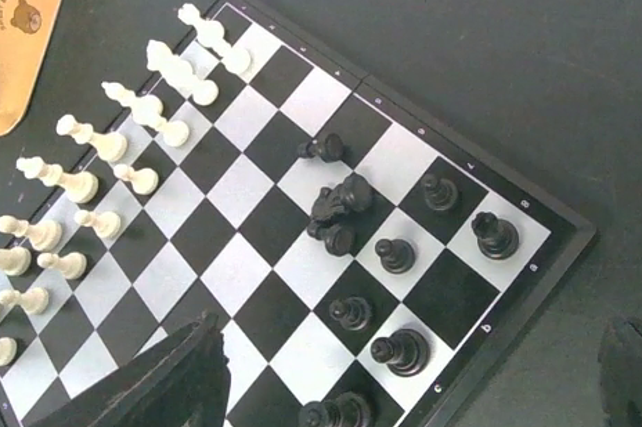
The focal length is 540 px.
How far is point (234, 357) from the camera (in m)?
0.258
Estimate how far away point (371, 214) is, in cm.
26.0
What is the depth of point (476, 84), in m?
0.282
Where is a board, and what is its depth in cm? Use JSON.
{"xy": [219, 243], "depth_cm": 28.6}
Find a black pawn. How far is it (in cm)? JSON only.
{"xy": [404, 353], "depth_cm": 22.1}
